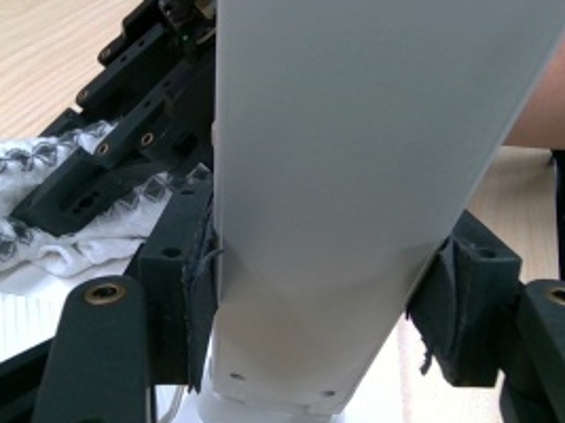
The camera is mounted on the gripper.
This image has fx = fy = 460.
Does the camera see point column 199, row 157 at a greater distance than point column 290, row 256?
yes

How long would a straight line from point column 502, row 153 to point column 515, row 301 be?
25.1 centimetres

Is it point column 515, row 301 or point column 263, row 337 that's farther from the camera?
point column 263, row 337

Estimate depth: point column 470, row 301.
7.5 centimetres

